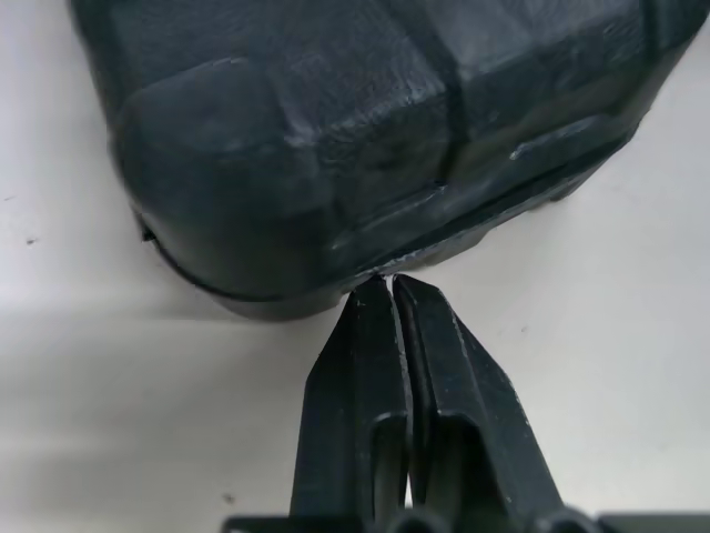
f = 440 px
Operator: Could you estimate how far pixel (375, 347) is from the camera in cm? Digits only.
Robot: 6.9
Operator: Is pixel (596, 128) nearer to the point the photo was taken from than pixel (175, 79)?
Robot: no
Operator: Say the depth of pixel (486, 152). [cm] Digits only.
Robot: 7.6
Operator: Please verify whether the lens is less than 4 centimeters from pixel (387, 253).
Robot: no
